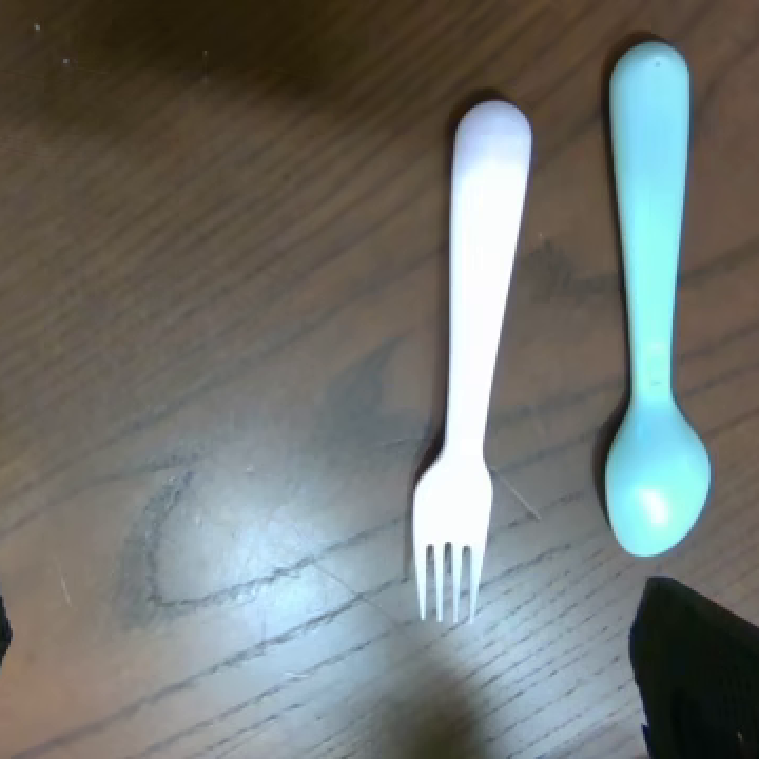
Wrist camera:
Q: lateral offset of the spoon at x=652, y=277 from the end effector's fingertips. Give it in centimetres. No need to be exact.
10 centimetres to the right, roughly.

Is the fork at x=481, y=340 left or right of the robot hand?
Confirmed: right.

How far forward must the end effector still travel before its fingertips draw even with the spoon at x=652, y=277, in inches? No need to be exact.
5 inches along the approach axis.

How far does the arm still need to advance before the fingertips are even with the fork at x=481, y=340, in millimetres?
119 millimetres more.

